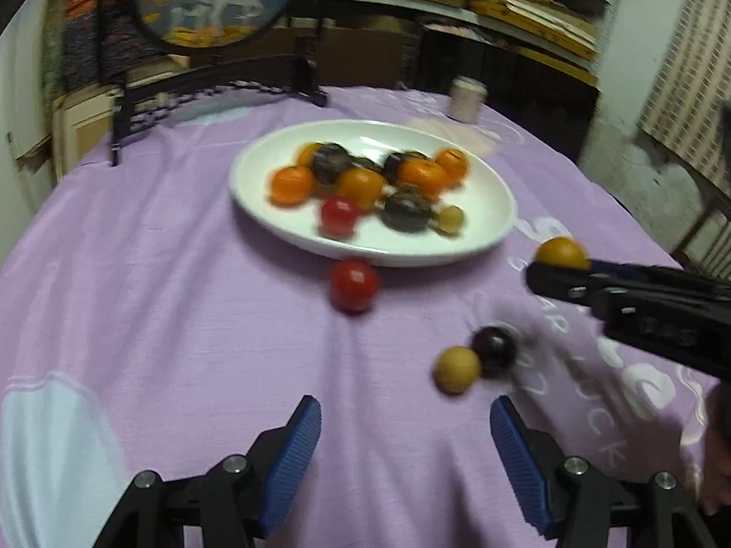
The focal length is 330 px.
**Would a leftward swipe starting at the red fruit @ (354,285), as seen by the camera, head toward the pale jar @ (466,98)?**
No

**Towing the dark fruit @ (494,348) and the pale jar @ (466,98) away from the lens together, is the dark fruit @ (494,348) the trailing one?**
Yes

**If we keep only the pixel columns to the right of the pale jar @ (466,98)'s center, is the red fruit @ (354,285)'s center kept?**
No

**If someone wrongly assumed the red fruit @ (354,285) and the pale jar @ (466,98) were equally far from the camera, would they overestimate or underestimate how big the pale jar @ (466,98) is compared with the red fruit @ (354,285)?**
Underestimate

